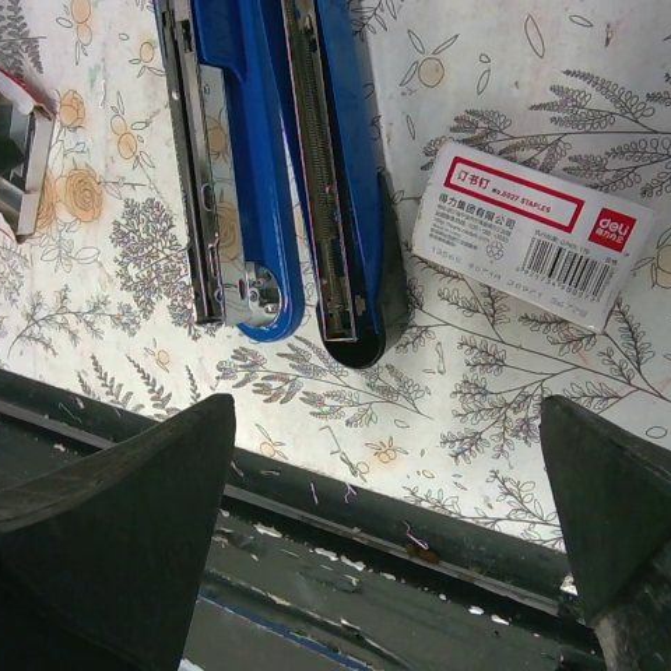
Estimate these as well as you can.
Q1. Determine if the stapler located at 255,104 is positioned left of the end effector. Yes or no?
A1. Yes.

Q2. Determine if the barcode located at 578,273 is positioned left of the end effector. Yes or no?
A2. No.

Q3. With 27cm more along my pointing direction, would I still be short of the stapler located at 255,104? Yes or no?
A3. No.

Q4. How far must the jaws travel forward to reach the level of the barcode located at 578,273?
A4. The barcode located at 578,273: 3.7cm.

